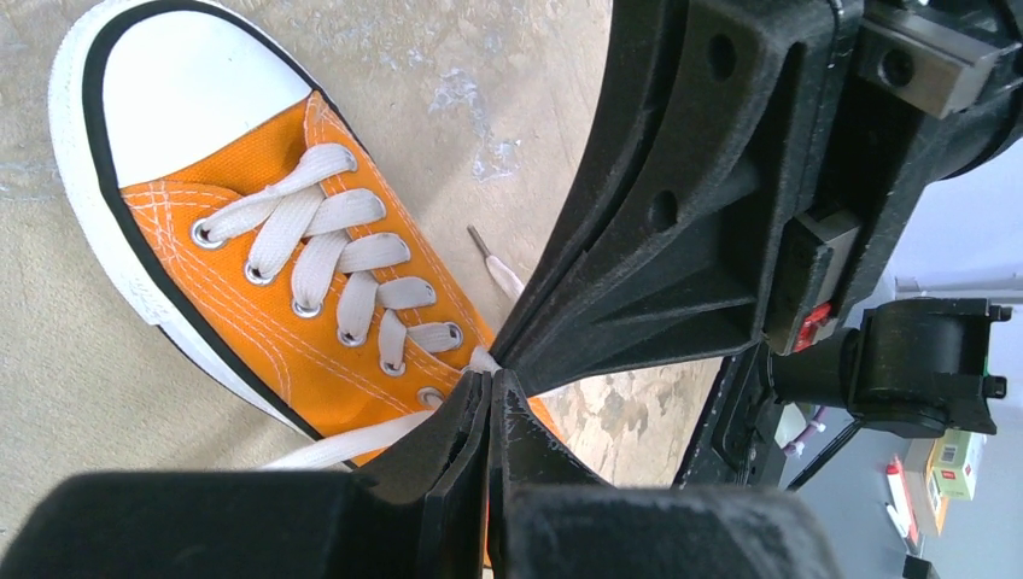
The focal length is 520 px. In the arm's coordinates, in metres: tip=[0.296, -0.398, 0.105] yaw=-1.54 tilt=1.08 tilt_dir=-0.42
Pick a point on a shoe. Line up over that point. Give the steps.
Shoe: at (264, 253)
Spot straight below the gripper: (437, 376)
Error right in the picture ≈ -0.052 m
Error up in the picture ≈ 0.037 m
Picture right, in the arm's axes = (cos(yaw), sin(yaw)) = (cos(-1.54), sin(-1.54)) = (0.031, -1.000)
Picture up, in the arm's axes = (-sin(yaw), cos(yaw)) = (1.000, 0.031)
Move = error right · picture right + error up · picture up = -0.052 · (0.031, -1.000) + 0.037 · (1.000, 0.031) = (0.035, 0.053) m
New position = tip + move = (0.296, -0.398) + (0.035, 0.053) = (0.331, -0.345) m
Distance to move = √(0.035² + 0.053²) = 0.064 m
Lined up before moving (within 0.02 m)? 0.064 ≥ 0.02, so no
